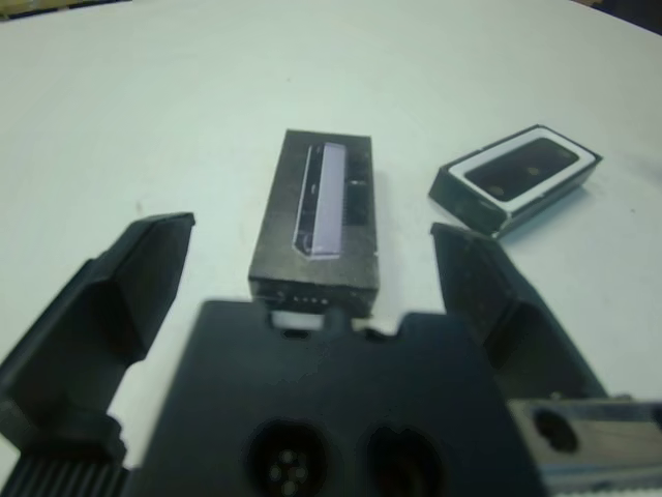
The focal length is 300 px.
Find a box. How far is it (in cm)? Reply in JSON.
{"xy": [313, 264], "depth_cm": 12.3}
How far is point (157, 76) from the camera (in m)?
0.290
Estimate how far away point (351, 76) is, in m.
0.304
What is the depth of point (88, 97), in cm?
26.0
